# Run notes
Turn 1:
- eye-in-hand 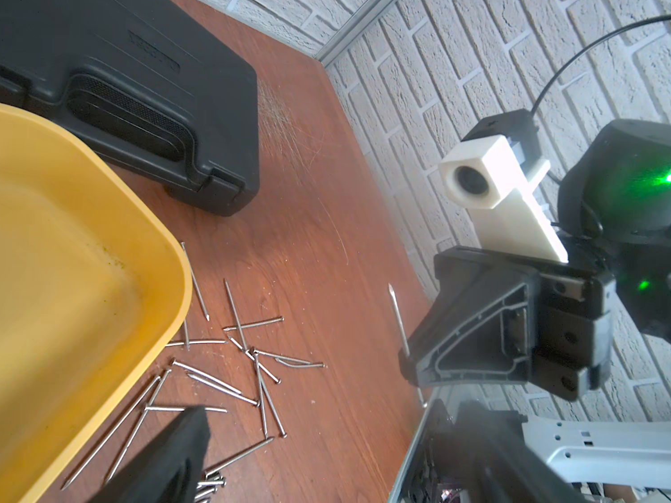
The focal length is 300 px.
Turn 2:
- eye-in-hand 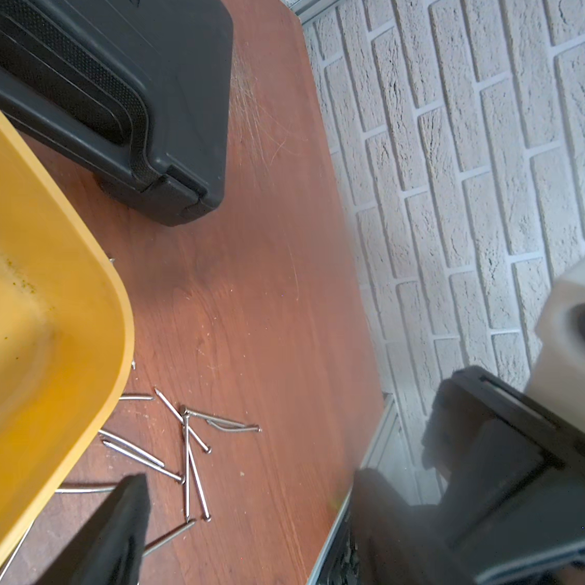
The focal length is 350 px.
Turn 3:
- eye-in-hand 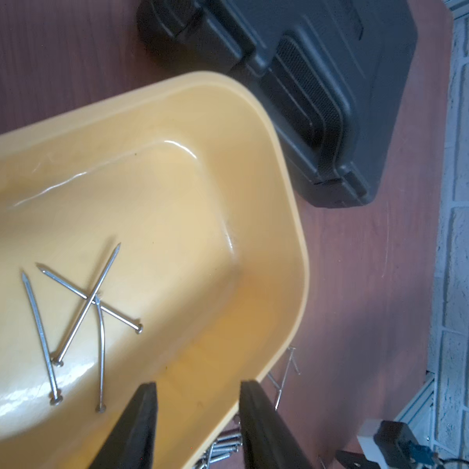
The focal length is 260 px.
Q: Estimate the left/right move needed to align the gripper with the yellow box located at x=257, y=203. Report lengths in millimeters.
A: 40 right
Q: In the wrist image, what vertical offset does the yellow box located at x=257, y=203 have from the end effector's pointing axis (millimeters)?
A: 27 up
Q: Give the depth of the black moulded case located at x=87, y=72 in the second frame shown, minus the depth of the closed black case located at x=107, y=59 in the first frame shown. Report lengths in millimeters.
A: -32
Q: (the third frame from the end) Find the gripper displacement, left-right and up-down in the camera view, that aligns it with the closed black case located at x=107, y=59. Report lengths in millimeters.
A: 172 left, 102 up
